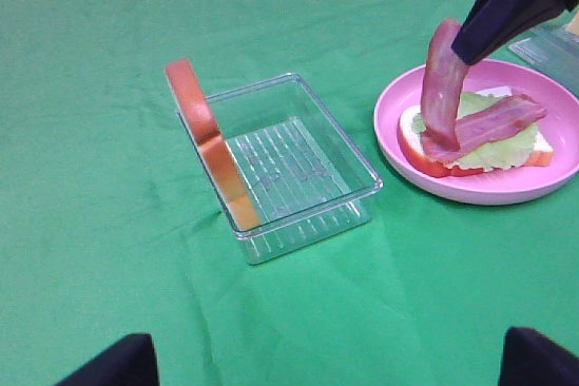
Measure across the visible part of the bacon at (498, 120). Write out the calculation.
Actual span: about 12.6 cm
Endpoints: (425, 152), (538, 104)
Span in the image = sqrt((538 - 425)^2 + (152 - 104)^2) = 123 px
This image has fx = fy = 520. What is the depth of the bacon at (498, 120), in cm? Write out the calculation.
Depth = focal length * actual span / span in the image = 520 * 12.6 / 123 = 53.3 cm
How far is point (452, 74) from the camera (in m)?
0.437
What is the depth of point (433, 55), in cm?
43.9
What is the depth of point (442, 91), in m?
0.448
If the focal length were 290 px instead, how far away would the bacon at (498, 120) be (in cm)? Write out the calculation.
Depth = focal length * actual span / span in the image = 290 * 12.6 / 123 = 29.7 cm
